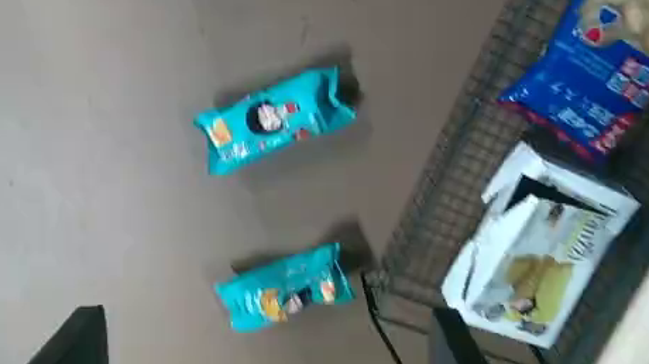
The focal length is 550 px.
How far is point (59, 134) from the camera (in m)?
0.48
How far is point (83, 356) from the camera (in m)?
0.12
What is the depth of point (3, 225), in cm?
49.7
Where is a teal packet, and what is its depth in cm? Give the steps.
Position in the image: (261, 298)
Edge pixels: (226, 307), (342, 271)
Size in the image = sqrt((342 - 226)^2 + (307 - 271)^2) = 121 px
Actual size: about 10.9 cm
Depth = focal length * actual size / size in the image = 550 * 10.9 / 121 = 49.5 cm
